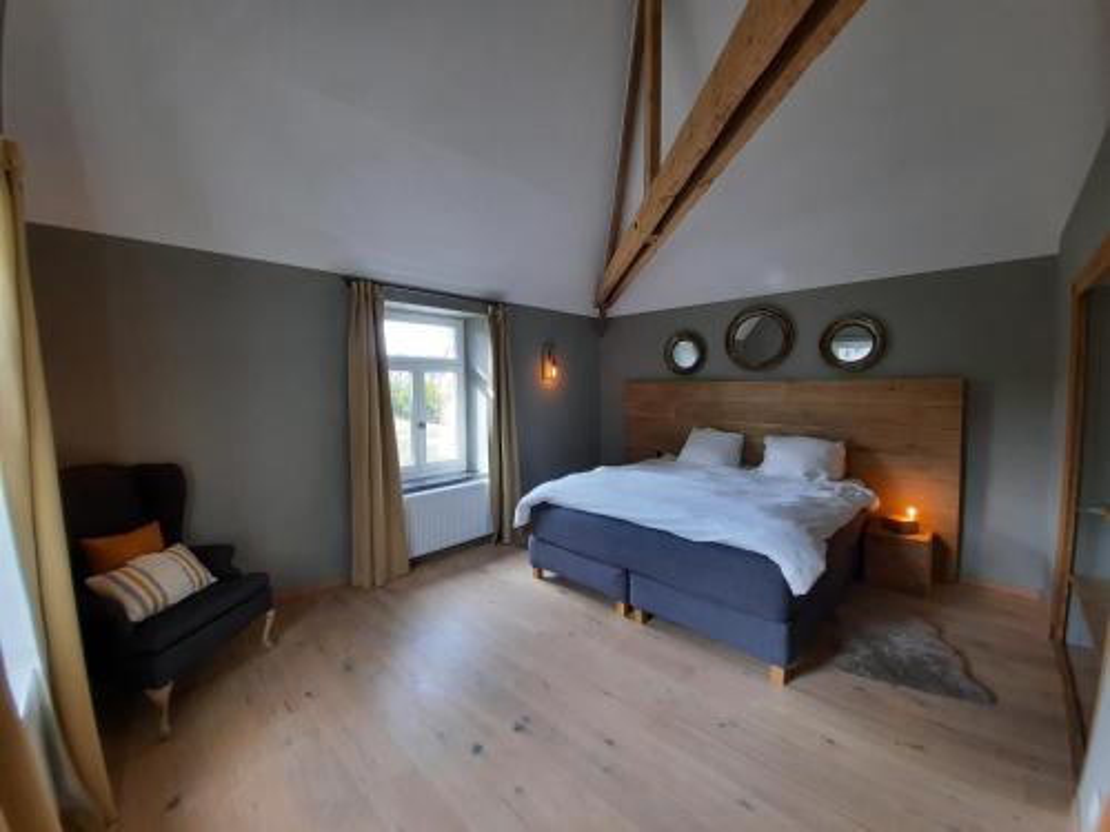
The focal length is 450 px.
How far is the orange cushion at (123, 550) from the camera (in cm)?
202.9
